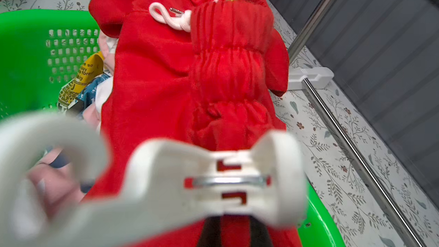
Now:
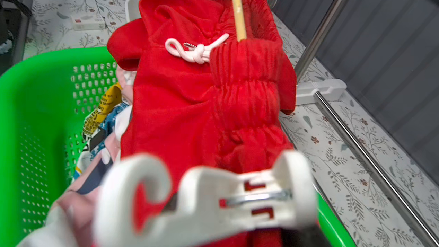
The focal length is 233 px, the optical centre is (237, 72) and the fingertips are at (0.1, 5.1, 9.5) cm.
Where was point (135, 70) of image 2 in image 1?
[117, 37]
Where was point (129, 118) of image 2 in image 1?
[110, 90]
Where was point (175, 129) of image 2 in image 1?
[159, 103]
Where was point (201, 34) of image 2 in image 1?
[189, 1]
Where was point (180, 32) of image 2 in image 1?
out of view
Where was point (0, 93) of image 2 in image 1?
out of view
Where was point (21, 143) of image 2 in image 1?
out of view
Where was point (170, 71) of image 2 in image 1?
[155, 39]
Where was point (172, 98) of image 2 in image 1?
[157, 68]
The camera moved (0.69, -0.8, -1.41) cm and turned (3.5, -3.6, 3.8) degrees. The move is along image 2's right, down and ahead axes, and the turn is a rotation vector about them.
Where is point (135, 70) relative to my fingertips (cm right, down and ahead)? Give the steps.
In image 1: (117, 37)
Lens distortion: small, but non-square pixels can throw off triangulation
Depth by eye ≈ 24.0 cm
Right of the camera = (x - centre x) · depth / focal length = (135 - 237) · 24.0 / 233 = -10.5 cm
Down from the camera = (y - centre y) · depth / focal length = (70 - 72) · 24.0 / 233 = -0.2 cm
From the fingertips = (right, down, depth) - fingertips = (-10.5, -0.2, 24.0) - (0.1, 5.1, 9.5) = (-10.6, -5.3, 14.5) cm
If I closed now, would that point be between the fingertips? no
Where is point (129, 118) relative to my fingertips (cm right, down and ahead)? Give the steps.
In image 1: (110, 90)
Lens distortion: small
Without the rotation = (110, 90) rotated by (-3.5, 3.6, -3.8) degrees = (129, 111)
Disparity in y = 111 - 118 = -7 px, too small to triangulate
Depth by eye ≈ 24.4 cm
Right of the camera ≈ -11.3 cm
Down from the camera ≈ 4.6 cm
From the fingertips = (right, down, depth) - fingertips = (-11.3, 4.6, 24.4) - (0.1, 5.1, 9.5) = (-11.4, -0.5, 14.9) cm
If I closed now, would that point be between the fingertips? no
